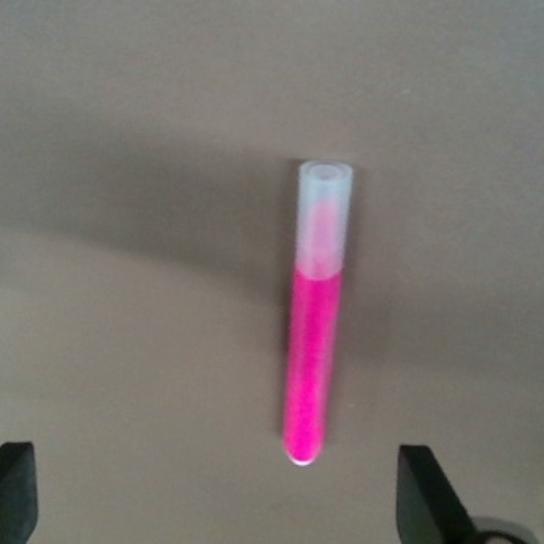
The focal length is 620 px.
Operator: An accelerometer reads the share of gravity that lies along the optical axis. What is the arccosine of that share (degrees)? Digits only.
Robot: 36
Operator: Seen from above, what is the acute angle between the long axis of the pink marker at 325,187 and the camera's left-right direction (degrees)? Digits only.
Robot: 89
